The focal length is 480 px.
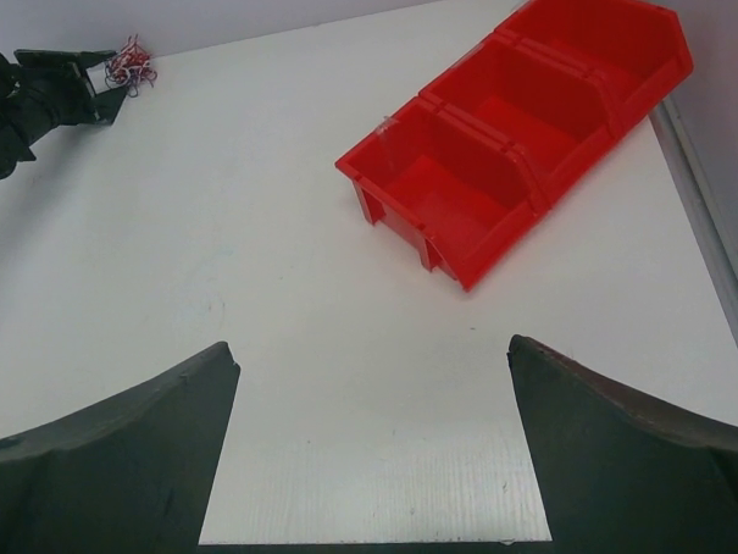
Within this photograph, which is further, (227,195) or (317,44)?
(317,44)

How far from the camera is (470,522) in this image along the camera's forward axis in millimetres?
374

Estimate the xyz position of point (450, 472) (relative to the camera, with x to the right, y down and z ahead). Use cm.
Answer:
(6.9, 16.5, 39.5)

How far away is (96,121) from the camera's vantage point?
2.289ft

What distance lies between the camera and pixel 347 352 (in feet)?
1.532

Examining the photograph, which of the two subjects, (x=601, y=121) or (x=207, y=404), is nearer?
(x=207, y=404)

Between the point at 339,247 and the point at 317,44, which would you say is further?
the point at 317,44

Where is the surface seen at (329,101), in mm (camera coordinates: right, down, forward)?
(-52, -235, 644)

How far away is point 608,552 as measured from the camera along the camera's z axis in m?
0.086

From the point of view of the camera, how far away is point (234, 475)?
0.431m

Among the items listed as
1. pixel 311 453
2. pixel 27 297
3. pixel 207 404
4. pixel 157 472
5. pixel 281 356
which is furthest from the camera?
pixel 27 297

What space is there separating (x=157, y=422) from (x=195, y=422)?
0.020 m

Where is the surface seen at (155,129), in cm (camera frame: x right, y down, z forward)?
(-30.8, -21.2, 69.4)

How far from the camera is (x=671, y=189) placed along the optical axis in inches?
18.86

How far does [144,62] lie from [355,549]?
2.447 ft

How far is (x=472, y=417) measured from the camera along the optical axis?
1.354 ft

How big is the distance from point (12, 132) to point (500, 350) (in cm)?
60.1

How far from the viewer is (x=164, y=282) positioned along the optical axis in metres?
0.555

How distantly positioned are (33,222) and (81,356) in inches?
9.63

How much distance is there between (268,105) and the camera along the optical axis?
26.28 inches

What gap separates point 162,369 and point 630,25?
63.0 cm

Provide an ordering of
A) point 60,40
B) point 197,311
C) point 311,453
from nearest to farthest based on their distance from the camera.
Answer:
point 311,453
point 197,311
point 60,40

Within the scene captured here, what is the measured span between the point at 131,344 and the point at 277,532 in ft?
0.863
